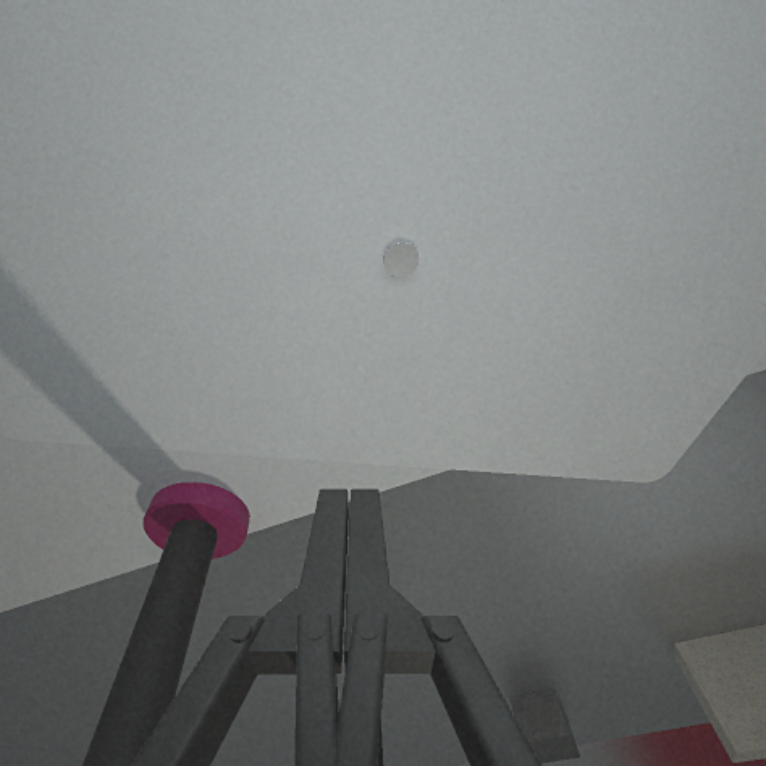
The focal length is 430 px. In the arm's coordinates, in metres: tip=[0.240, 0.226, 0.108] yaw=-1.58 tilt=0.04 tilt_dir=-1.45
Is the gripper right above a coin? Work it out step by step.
Coin: pixel (401, 259)
Where the gripper would land: (348, 266)
Error right in the image ≈ 0.033 m
Error up in the image ≈ 0.005 m
Image right, in the arm's axes = (cos(yaw), sin(yaw)) = (cos(-1.58), sin(-1.58)) = (-0.009, -1.000)
Image up, in the arm's axes = (-sin(yaw), cos(yaw)) = (1.000, -0.009)
Move = error right × image right + error up × image up = 0.033 × (-0.009, -1.000) + 0.005 × (1.000, -0.009) = (0.005, -0.033) m
New position = tip + move = (0.240, 0.226) + (0.005, -0.033) = (0.245, 0.193) m
Length of the move = √(0.005² + (-0.033)²) = 0.033 m
Lined up (within 0.02 m)? 0.033 ≥ 0.02, so no
